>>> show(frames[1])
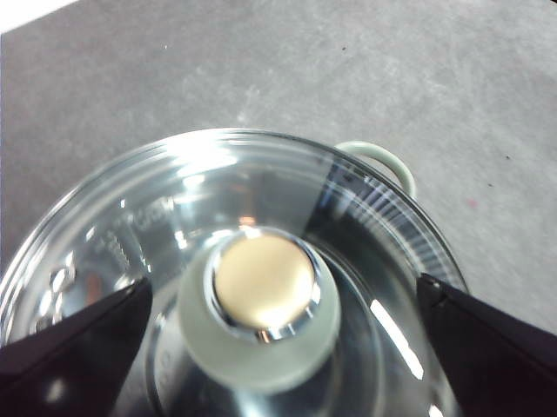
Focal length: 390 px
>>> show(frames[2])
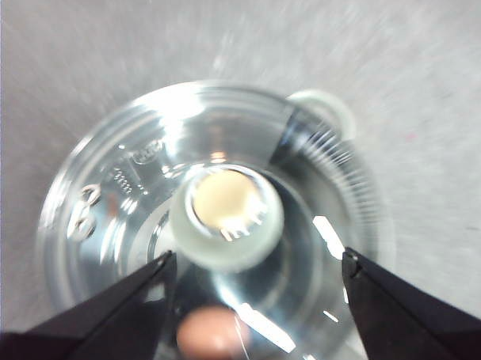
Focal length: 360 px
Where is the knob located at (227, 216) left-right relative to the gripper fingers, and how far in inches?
left by 0.7 in
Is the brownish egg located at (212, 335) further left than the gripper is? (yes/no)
yes
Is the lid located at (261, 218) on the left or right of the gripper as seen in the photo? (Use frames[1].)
left
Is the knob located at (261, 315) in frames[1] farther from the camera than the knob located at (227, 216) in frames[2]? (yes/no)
no
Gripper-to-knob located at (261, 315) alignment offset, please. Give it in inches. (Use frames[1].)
left by 0.3 in, down by 0.7 in
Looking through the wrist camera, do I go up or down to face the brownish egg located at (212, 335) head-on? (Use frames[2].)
down
